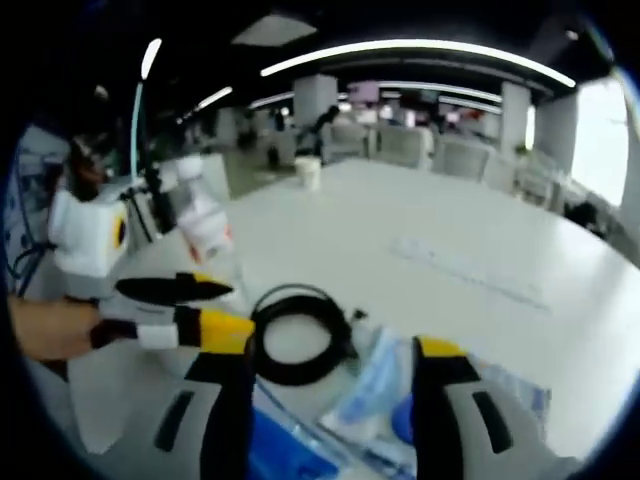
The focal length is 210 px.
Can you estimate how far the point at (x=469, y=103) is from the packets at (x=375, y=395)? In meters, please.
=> around 6.03 metres
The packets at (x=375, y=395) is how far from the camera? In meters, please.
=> around 0.13 metres
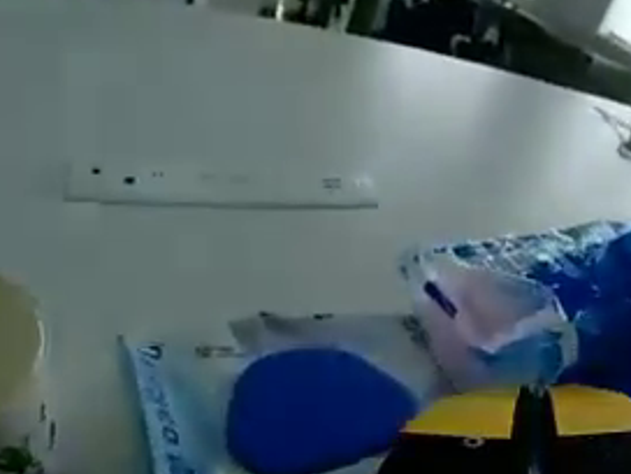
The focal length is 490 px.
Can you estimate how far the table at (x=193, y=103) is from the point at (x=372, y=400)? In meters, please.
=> around 0.40 metres
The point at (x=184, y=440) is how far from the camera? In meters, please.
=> around 0.23 metres
